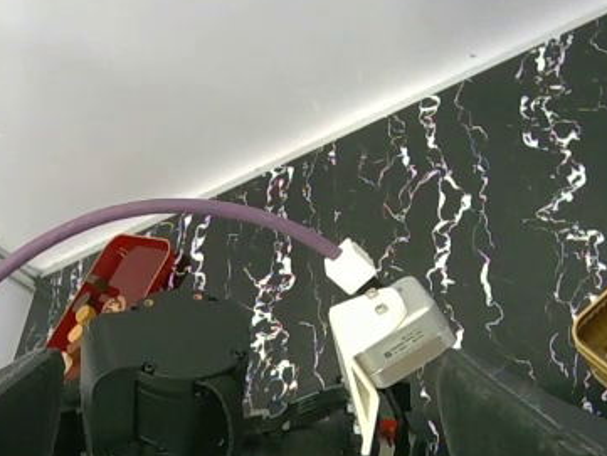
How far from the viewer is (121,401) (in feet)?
0.84

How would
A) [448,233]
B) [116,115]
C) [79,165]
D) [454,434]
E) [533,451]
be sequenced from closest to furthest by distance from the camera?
[533,451]
[454,434]
[448,233]
[116,115]
[79,165]

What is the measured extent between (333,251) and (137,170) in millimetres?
698

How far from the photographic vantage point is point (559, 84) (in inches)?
28.17

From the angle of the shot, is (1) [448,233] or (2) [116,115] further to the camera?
(2) [116,115]

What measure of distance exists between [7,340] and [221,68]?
60.8 centimetres

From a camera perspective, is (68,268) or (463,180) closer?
(463,180)

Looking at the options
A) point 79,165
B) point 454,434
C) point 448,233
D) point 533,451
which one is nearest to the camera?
point 533,451

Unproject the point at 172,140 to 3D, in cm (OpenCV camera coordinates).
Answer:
(-18.3, -12.1, 91.8)

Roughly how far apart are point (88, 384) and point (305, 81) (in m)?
0.64

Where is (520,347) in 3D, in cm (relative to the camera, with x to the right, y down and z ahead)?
(18.3, 10.2, 56.4)

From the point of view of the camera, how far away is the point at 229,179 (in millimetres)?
955

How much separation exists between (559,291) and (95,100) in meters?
0.61

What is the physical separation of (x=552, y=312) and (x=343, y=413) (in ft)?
1.00

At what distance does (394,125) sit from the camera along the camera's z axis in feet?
2.71

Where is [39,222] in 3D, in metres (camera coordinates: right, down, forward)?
(-0.435, -0.009, 1.059)

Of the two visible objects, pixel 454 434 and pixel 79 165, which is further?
pixel 79 165

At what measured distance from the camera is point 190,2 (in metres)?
0.76

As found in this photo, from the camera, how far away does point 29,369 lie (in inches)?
4.94

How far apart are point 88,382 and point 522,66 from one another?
2.130 feet

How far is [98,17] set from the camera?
0.78 m

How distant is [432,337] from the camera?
28.5 centimetres

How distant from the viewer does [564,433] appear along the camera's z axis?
0.307 feet
